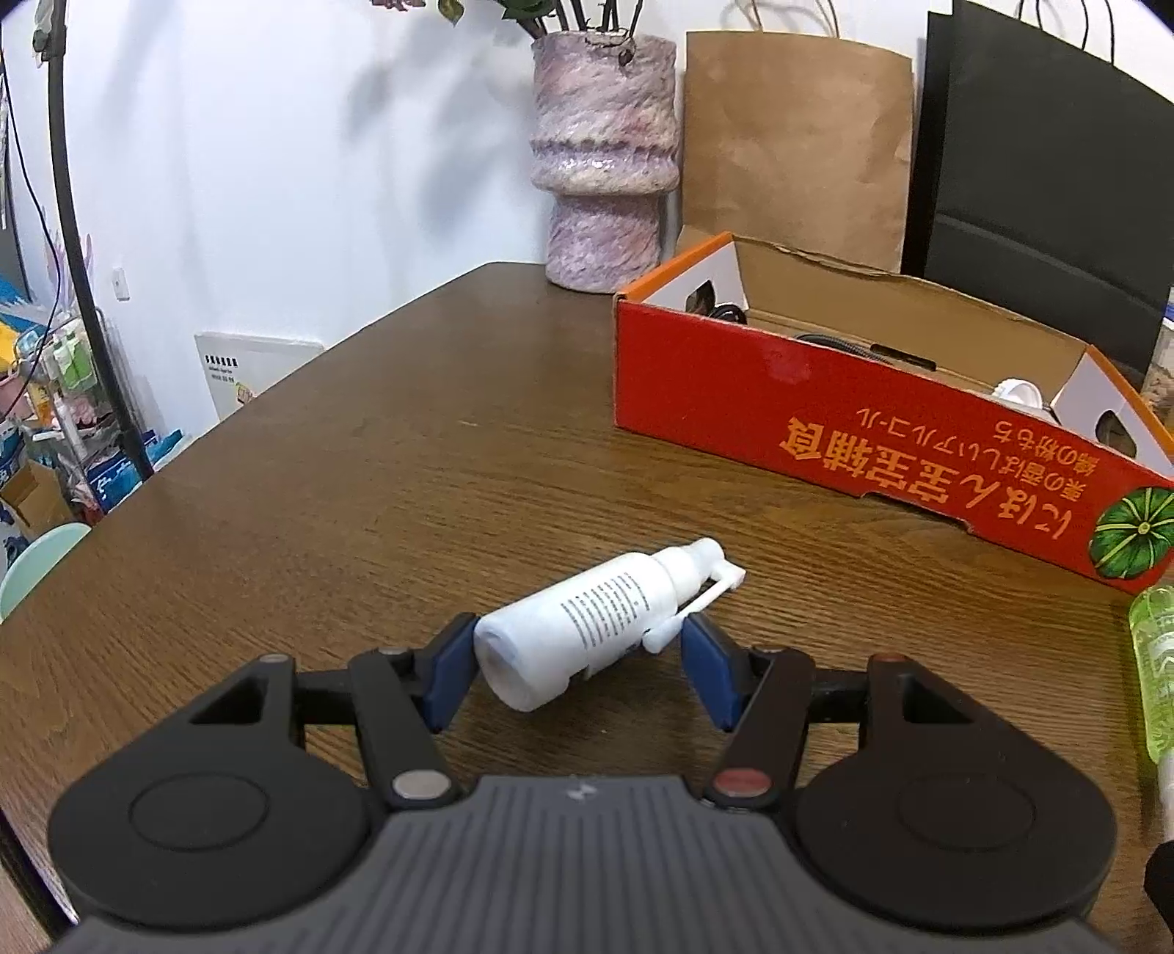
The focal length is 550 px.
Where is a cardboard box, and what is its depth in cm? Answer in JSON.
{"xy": [915, 428], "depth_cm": 20.7}
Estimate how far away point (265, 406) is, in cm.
31.8
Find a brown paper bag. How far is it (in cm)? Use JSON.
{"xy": [797, 127], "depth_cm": 36.6}
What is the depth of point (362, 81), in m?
0.518
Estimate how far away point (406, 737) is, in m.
0.070
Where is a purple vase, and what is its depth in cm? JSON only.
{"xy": [605, 137], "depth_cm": 37.6}
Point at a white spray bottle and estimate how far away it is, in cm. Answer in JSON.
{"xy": [593, 617], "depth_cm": 14.3}
